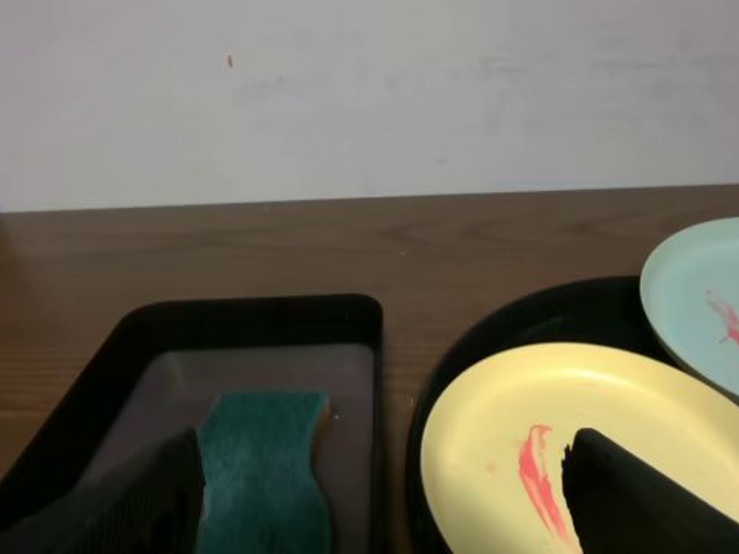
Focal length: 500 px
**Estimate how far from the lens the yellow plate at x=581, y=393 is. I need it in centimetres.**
approximately 31.0 centimetres

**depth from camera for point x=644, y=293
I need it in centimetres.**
approximately 34.7 centimetres

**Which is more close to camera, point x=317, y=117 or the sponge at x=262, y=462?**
the sponge at x=262, y=462

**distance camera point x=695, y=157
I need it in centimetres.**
approximately 56.5 centimetres

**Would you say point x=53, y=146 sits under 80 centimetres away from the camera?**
yes

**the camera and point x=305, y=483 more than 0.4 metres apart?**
no

